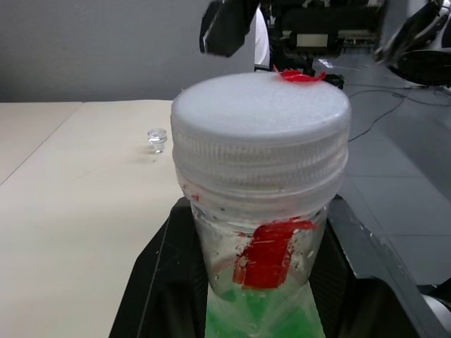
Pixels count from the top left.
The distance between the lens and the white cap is 5 cm.
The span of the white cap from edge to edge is 4 cm.
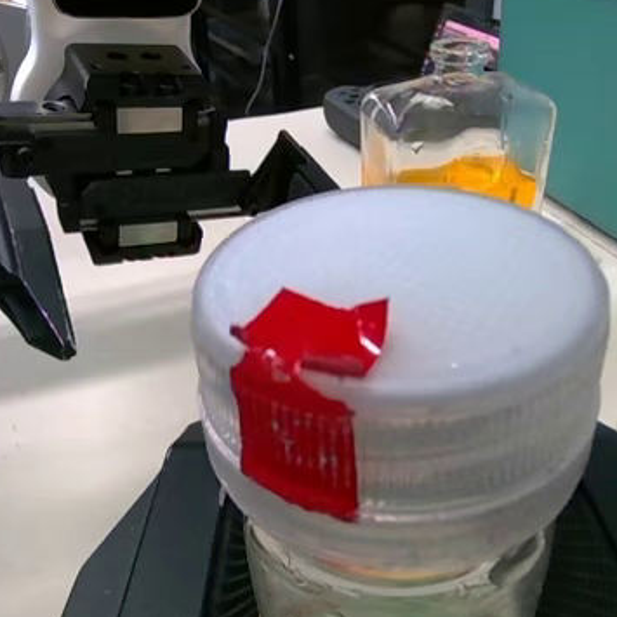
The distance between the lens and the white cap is 6 cm.
